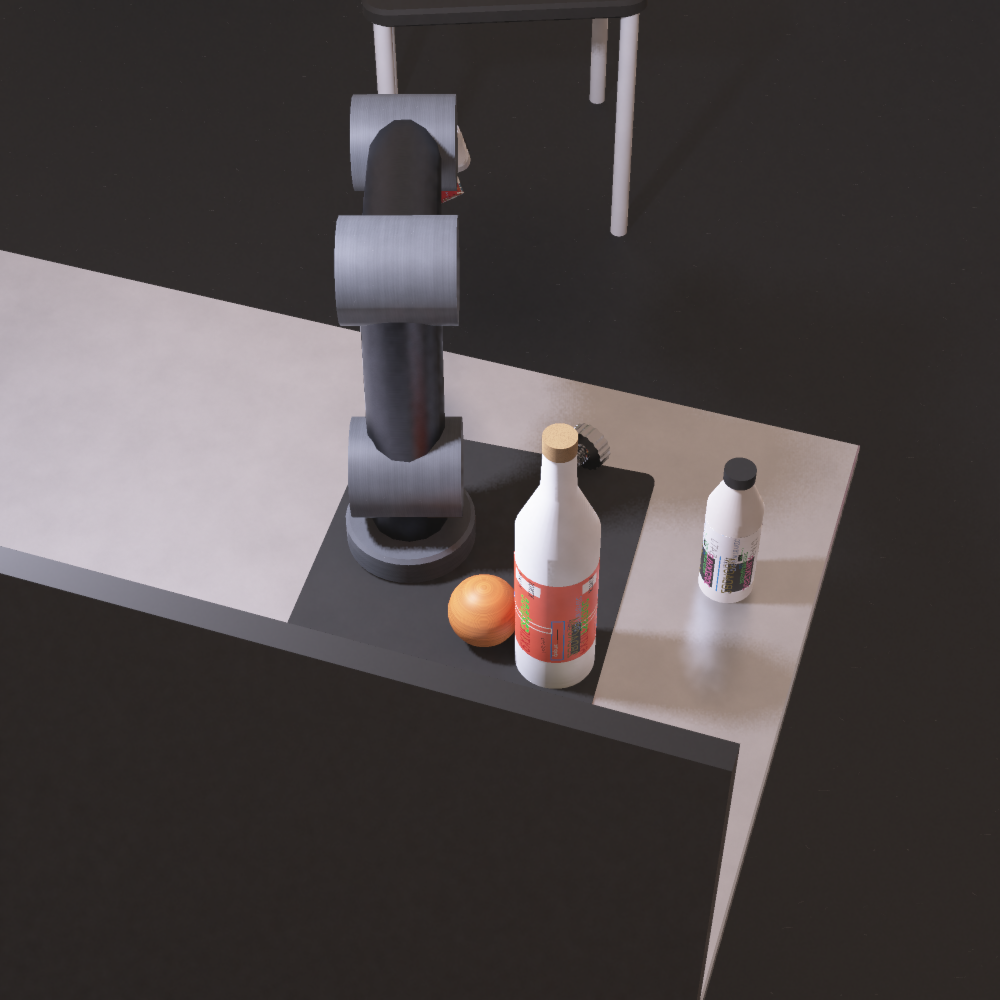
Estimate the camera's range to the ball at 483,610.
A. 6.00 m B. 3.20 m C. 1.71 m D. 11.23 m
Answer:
C
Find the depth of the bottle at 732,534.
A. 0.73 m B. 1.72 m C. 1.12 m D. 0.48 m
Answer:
B
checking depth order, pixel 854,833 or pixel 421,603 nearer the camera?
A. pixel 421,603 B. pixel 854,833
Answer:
A
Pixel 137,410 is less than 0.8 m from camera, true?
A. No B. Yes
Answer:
A
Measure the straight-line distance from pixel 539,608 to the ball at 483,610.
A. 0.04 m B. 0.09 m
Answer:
B
